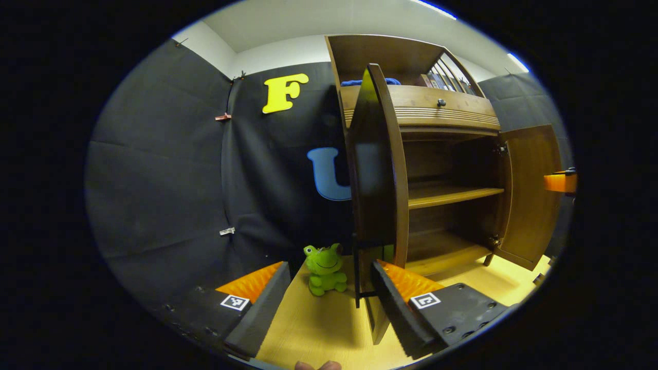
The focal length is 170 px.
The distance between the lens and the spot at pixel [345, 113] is 374 millimeters.
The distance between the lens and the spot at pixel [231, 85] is 754 millimeters.
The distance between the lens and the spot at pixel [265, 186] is 840 millimeters.
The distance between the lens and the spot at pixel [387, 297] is 84 millimeters.
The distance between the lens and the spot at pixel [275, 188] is 845 millimeters.
